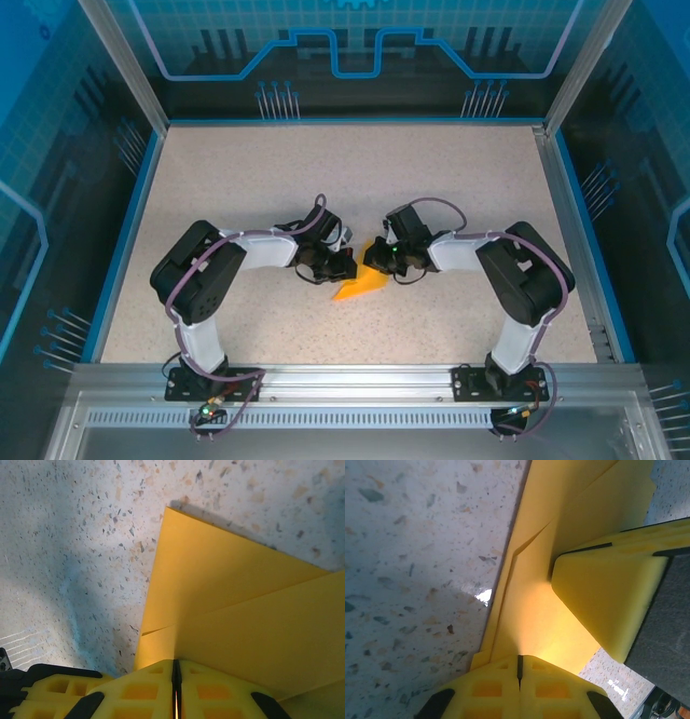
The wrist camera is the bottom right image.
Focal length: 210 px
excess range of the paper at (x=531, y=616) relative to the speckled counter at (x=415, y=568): 3 centimetres
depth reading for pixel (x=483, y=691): 7 centimetres
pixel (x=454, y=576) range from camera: 6 centimetres
